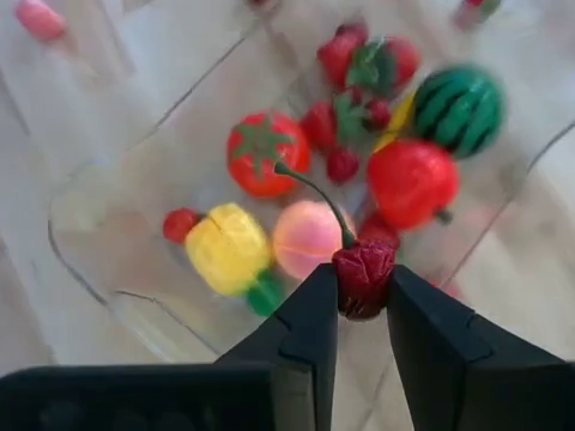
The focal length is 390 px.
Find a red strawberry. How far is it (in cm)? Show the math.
Pixel: (342, 159)
Edges: (343, 147), (343, 182)
Size in pixels = 182 - 147 = 35 px
True size ≈ 2.4 cm
Depth = focal length * true size / size in pixels = 390 * 2.4 / 35 = 26.7 cm
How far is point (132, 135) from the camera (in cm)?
28.2
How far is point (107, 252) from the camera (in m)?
0.268
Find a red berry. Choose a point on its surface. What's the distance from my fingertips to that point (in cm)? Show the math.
Where the fingertips would meet: at (371, 280), depth ≈ 10.9 cm
Red berry: at (182, 219), depth ≈ 24.7 cm
Forward = object depth - fingertip depth = 24.7 - 10.9 = 13.8 cm
Right of the fingertips ≈ -10.6 cm
Down from the fingertips ≈ -1.5 cm
Straight-line distance = sqrt(forward^2 + right^2 + down^2) = sqrt(13.8^2 + (-10.6)^2 + (-1.5)^2) = 17.5 cm
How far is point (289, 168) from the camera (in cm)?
23.8
